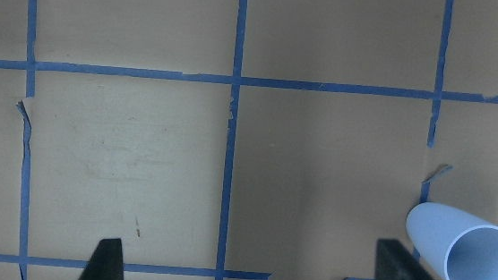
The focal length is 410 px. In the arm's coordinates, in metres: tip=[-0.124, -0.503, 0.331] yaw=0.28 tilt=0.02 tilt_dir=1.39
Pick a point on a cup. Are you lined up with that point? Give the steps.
Cup: at (445, 245)
Where the gripper would land: (221, 124)
Error right in the image ≈ 0.222 m
Error up in the image ≈ -0.112 m
Image right, in the arm's axes = (cos(yaw), sin(yaw)) = (cos(0.28), sin(0.28)) = (0.961, 0.276)
Image up, in the arm's axes = (-sin(yaw), cos(yaw)) = (-0.276, 0.961)
Move = error right * image right + error up * image up = 0.222 * (0.961, 0.276) + (-0.112) * (-0.276, 0.961) = (0.244, -0.046) m
New position = tip + move = (-0.124, -0.503) + (0.244, -0.046) = (0.120, -0.549) m
Distance to move = sqrt(0.244^2 + (-0.046)^2) = 0.248 m
Lined up (within 0.02 m)? 0.248 >= 0.02, so no
